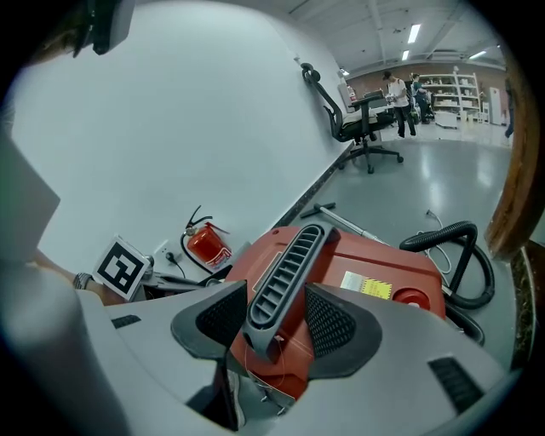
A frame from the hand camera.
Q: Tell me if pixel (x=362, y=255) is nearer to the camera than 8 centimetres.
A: nope
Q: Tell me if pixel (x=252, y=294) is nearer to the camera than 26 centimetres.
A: yep
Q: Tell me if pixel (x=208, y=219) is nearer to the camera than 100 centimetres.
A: yep
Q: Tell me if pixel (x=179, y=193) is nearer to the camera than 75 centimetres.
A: yep
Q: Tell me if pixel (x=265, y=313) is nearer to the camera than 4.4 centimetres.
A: nope
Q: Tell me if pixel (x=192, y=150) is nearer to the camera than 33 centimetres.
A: nope
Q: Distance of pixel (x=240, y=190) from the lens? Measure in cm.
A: 67.7 centimetres
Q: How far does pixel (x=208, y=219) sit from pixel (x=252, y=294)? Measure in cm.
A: 45.5 centimetres
